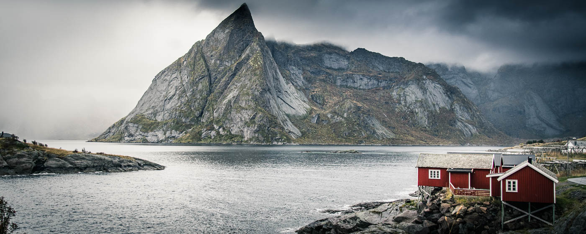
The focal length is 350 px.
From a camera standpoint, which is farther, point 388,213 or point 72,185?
point 72,185

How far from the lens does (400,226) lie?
3744 centimetres

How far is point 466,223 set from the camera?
115 feet

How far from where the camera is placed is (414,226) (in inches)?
1432

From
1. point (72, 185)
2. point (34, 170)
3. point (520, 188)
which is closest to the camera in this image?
point (520, 188)

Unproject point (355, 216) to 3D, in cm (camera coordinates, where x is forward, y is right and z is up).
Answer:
(4138, 737, -1179)

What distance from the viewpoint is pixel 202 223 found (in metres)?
43.2

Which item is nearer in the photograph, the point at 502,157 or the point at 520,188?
the point at 520,188

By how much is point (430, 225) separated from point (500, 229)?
20.8ft

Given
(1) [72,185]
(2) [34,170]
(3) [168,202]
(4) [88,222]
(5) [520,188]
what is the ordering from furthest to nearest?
(2) [34,170] > (1) [72,185] > (3) [168,202] > (4) [88,222] > (5) [520,188]

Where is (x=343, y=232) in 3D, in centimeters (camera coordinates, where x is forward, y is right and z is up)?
(3747, 542, -1238)

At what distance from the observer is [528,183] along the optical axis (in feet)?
115

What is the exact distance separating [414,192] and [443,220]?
29.0m

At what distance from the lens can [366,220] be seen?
41.8 meters

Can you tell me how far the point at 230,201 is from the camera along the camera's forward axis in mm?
56312

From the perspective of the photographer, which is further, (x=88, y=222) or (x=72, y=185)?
(x=72, y=185)

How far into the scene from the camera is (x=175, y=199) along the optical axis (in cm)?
5812

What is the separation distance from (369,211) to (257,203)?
18.6m

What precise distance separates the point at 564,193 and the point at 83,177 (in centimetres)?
8739

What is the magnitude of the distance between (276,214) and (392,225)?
635 inches

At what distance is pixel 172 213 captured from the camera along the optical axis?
48406 mm

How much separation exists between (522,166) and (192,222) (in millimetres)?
37630

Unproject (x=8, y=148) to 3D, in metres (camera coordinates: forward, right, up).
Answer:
(79.75, -65.01, -7.32)
